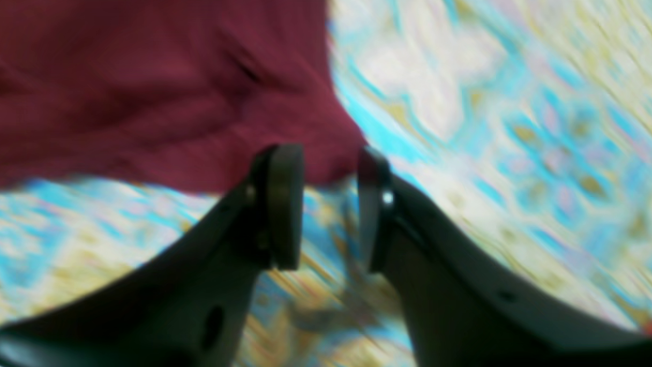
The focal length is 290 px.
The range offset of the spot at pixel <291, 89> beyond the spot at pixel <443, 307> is 8.5 cm.
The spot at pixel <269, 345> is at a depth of 17.4 cm.
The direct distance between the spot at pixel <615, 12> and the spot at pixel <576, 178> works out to 9.9 cm.
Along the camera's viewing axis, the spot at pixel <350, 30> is 17.8 cm out.
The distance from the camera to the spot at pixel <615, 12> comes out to 16.6 cm.
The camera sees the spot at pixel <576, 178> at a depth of 16.3 cm.
